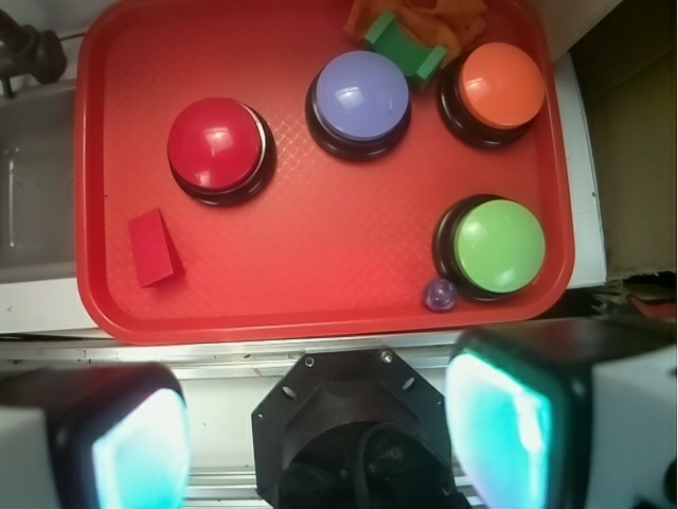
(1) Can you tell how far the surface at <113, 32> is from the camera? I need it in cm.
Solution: About 29.2 centimetres
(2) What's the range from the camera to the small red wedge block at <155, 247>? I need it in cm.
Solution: About 27.3 centimetres
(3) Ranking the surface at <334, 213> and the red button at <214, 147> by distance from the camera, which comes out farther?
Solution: The surface at <334, 213>
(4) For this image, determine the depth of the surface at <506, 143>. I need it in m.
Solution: About 0.290 metres
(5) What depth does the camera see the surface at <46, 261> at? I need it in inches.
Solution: About 11.4 inches
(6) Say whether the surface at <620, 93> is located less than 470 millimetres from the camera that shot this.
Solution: Yes
